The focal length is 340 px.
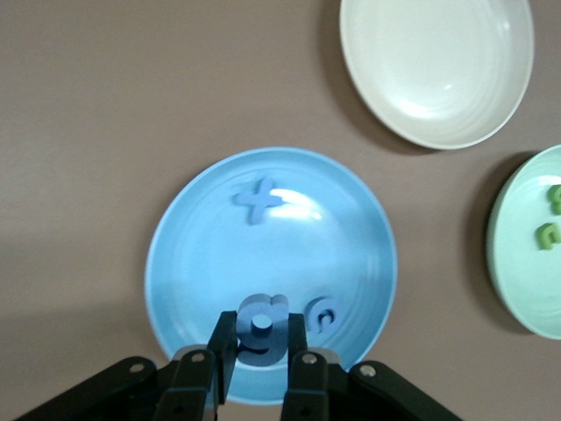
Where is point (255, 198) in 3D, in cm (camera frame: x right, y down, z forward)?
(-2.2, -1.2, 27.0)

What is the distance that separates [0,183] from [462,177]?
15.18 inches

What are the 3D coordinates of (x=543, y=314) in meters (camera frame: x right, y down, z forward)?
(0.269, 0.104, 0.349)

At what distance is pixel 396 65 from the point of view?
0.306 m

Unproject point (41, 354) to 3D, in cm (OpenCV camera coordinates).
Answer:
(-17.4, 10.1, 24.2)

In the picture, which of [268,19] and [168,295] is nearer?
[168,295]

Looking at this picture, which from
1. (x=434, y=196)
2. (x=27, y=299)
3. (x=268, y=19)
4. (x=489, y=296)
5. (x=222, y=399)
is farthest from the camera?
(x=489, y=296)

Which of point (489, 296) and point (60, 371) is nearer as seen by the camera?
point (60, 371)

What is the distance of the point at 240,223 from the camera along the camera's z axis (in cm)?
27.3

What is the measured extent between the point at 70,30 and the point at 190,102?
94 mm

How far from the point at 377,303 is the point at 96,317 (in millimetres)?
223

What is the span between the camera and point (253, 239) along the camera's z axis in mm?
276

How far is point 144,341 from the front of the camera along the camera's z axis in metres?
0.261

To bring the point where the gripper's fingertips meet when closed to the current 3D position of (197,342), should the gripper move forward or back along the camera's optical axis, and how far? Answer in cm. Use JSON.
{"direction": "forward", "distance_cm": 9.6}

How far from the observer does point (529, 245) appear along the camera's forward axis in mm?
350

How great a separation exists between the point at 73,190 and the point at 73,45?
104mm

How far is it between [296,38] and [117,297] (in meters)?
0.253

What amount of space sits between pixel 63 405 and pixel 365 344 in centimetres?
23.9

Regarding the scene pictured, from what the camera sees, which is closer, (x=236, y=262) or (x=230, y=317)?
(x=230, y=317)

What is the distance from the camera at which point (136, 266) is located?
10.13 inches

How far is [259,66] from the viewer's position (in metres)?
0.277

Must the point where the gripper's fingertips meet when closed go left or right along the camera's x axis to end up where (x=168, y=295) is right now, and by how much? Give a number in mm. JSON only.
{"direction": "left", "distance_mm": 74}

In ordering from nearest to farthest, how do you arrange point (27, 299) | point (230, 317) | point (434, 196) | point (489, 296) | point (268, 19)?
point (230, 317), point (27, 299), point (268, 19), point (434, 196), point (489, 296)

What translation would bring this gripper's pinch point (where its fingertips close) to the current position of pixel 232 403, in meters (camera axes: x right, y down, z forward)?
(-0.032, 0.095, 0.117)

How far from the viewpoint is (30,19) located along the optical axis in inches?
9.20

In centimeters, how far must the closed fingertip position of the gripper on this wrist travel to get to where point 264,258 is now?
11.8

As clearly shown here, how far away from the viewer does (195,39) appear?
0.263m
